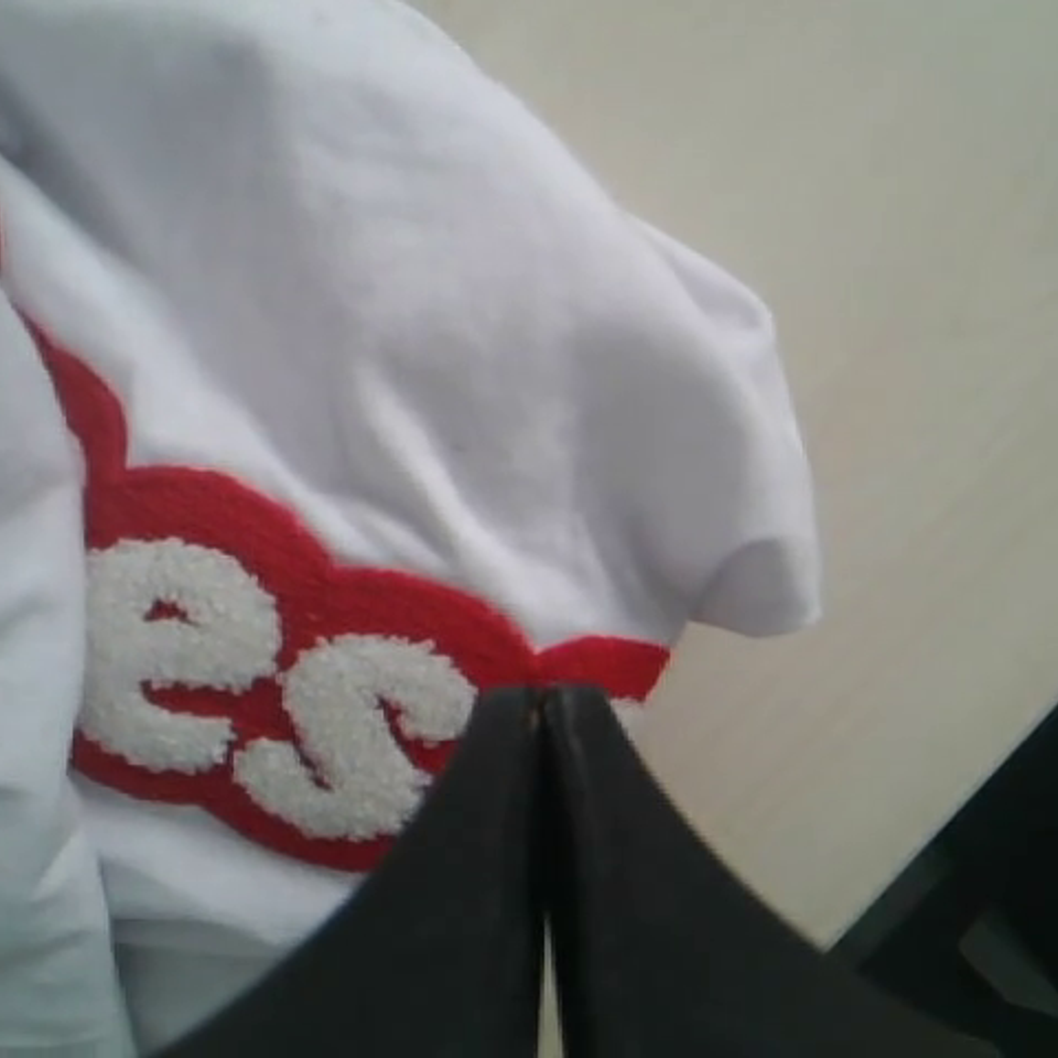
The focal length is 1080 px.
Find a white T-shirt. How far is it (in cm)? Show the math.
Pixel: (433, 435)
Opposite edges: (84, 498), (757, 300)
Size in pixels = √((757 − 84)² + (498 − 300)²) = 702 px
Actual size ≈ 9.4 cm
Distance = focal length × actual size / size in pixels = 1080 × 9.4 / 702 = 14.5 cm
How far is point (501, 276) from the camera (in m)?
0.136
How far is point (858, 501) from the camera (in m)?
0.239
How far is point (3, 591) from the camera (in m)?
0.129
